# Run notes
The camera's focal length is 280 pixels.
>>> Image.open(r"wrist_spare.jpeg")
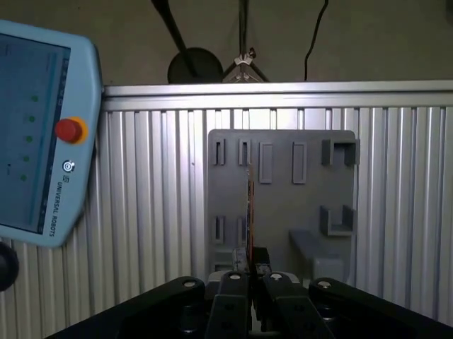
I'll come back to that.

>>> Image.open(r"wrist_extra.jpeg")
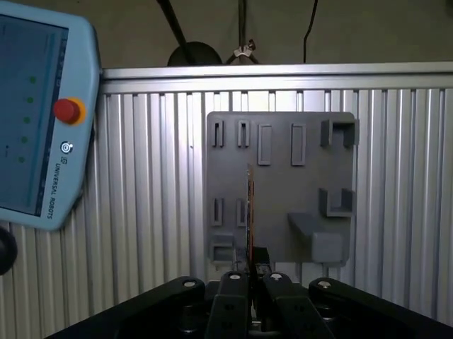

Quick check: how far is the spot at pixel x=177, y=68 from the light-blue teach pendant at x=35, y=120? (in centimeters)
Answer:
21
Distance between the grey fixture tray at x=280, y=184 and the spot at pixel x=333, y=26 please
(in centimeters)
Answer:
112
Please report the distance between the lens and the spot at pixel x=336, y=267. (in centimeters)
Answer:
41
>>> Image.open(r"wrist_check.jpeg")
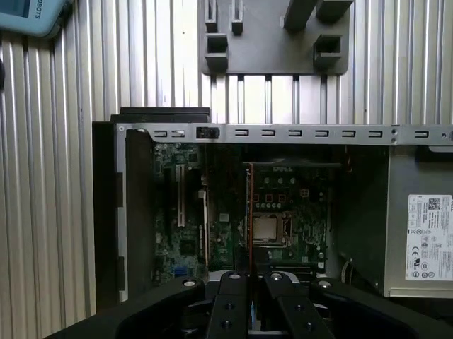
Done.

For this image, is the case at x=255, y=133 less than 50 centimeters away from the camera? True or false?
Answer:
true
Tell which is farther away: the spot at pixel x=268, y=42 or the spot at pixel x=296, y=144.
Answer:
spot at pixel x=268, y=42
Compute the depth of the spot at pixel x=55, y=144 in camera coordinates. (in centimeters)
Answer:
42
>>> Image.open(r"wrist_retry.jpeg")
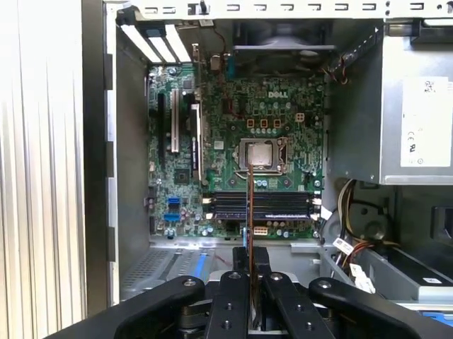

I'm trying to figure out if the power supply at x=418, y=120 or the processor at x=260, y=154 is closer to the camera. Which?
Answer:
power supply
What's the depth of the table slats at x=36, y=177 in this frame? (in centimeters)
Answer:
42
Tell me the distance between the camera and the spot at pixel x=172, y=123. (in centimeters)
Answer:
39
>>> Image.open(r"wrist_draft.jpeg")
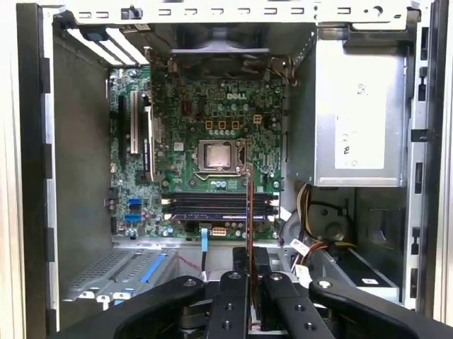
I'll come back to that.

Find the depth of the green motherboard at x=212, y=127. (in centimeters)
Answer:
39
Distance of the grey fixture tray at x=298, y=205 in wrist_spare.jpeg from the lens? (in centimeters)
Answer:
40
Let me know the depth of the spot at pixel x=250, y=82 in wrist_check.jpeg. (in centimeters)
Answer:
40
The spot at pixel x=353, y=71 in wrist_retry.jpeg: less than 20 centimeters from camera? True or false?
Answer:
false
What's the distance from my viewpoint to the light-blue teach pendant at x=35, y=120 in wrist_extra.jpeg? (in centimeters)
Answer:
38
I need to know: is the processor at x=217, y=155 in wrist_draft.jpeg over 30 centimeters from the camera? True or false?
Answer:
true
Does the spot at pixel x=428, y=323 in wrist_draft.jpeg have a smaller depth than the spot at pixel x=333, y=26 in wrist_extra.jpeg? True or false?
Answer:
true
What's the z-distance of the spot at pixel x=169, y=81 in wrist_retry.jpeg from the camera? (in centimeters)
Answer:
39
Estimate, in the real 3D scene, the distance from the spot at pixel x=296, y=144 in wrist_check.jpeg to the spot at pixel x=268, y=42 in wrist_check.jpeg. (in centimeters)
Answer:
22
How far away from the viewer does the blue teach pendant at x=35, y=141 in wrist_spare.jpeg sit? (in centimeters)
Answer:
38
